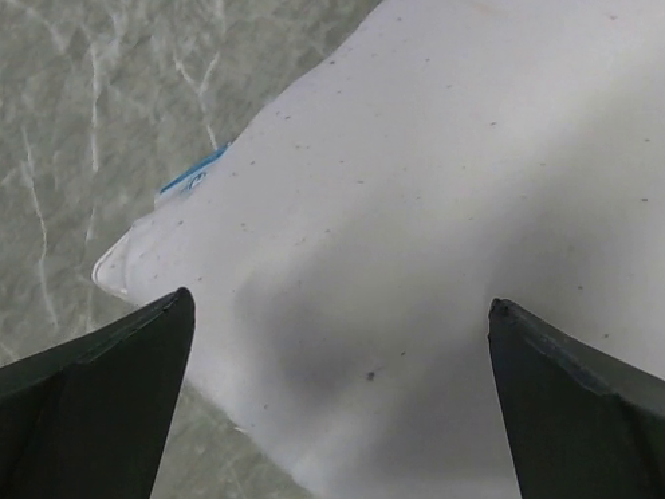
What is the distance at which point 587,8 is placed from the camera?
0.481ft

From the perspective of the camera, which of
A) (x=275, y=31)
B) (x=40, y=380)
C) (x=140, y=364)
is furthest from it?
(x=275, y=31)

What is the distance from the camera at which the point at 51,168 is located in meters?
0.347

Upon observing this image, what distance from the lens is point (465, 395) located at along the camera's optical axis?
15.4 centimetres

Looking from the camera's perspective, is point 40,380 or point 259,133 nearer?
point 40,380

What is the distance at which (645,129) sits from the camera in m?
0.140

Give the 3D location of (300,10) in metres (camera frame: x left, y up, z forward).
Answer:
(0.020, 0.152, 0.332)

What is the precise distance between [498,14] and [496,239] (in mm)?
70

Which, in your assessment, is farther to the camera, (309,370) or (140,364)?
(309,370)

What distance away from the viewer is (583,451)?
8.3 centimetres

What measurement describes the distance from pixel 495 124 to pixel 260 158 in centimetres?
7.5

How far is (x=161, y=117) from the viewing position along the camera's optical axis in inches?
13.39

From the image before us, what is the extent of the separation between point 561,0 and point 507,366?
0.108m

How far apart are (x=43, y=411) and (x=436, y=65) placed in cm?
13.6

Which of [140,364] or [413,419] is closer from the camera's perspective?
[140,364]

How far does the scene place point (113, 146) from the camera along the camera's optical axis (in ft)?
1.126

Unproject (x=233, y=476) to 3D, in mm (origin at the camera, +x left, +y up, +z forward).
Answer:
(61, -141, 328)

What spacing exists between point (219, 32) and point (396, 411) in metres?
0.275

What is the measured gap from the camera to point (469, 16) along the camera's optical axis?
0.527 ft

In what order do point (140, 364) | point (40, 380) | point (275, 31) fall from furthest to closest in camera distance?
point (275, 31) > point (140, 364) > point (40, 380)

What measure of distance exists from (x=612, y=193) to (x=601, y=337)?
0.133ft

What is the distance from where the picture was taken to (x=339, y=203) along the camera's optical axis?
0.161 metres

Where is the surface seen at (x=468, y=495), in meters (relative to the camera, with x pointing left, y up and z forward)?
(-0.042, -0.076, 0.159)
